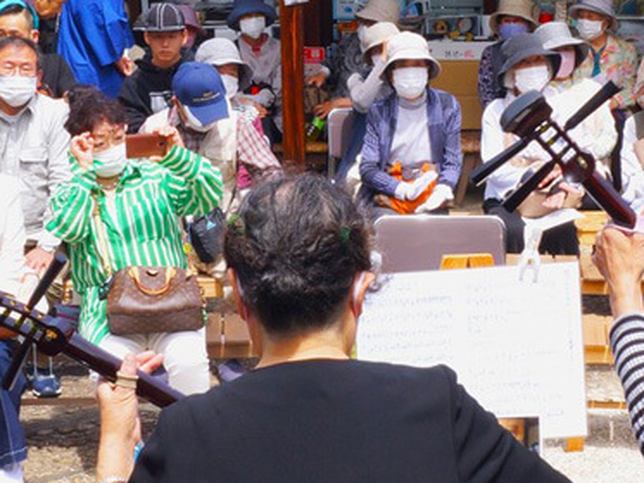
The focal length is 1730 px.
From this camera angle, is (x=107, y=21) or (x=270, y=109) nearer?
(x=107, y=21)

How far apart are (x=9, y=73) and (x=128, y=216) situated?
143 cm

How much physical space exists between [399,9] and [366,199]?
3.31 m

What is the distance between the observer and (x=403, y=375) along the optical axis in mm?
2371

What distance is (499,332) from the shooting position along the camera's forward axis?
11.4 ft

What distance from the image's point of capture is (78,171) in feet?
20.1

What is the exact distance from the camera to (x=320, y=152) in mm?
10847

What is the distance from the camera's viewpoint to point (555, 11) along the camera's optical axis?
36.3 ft

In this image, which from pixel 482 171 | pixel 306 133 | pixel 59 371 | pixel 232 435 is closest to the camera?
pixel 232 435

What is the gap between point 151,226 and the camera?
238 inches

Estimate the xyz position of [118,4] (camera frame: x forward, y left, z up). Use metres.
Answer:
(8.97, 1.03, 1.21)

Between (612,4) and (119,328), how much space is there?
577cm

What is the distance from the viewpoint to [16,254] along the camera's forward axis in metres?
6.41

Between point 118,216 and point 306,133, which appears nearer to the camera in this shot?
point 118,216

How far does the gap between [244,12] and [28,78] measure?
10.7 feet

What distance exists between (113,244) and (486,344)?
9.07 feet

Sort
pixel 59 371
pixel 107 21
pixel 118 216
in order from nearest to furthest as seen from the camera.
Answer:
pixel 118 216 < pixel 59 371 < pixel 107 21

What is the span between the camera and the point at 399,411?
2329 millimetres

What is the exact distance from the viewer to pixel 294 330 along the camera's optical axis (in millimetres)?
2435

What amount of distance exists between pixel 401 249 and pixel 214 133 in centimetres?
194

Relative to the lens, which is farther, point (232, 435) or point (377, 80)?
point (377, 80)

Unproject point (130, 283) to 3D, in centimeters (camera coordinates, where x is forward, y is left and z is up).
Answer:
(594, 65, -14)

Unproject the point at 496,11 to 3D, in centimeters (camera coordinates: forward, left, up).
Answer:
(1091, -110, 146)
